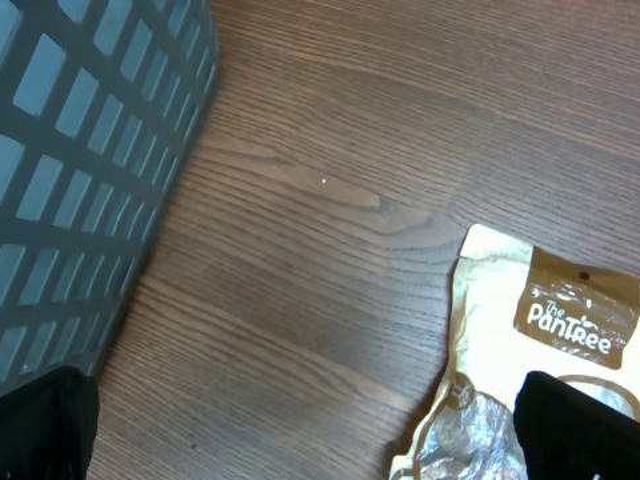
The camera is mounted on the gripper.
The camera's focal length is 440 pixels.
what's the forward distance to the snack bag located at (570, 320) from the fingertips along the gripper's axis 15.2 cm
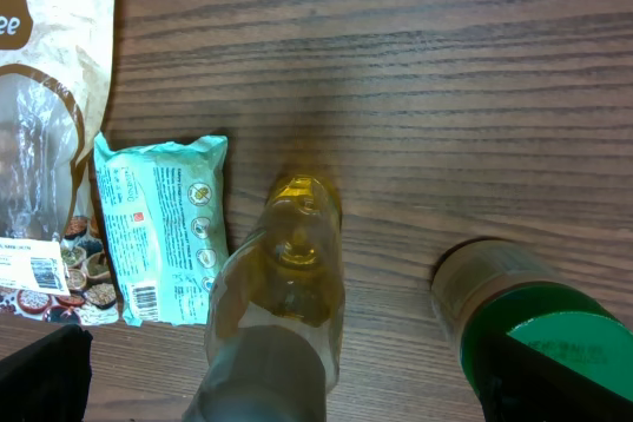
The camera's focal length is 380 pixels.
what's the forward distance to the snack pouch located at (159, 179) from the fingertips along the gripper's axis 12.3 cm
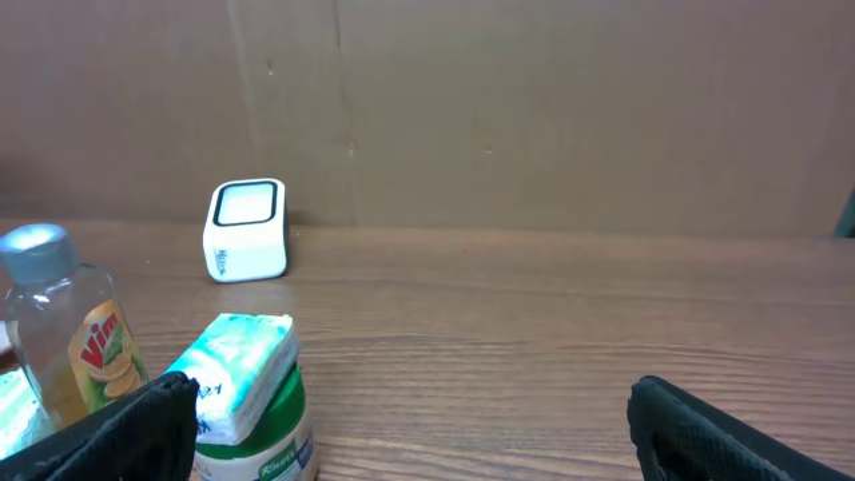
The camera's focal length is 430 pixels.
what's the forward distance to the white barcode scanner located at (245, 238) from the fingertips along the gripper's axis 37.4 cm
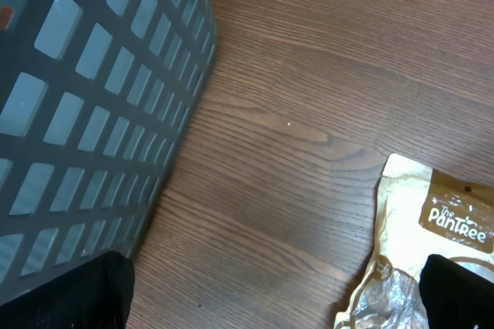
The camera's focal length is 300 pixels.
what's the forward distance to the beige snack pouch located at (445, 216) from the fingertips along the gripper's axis 15.5 cm
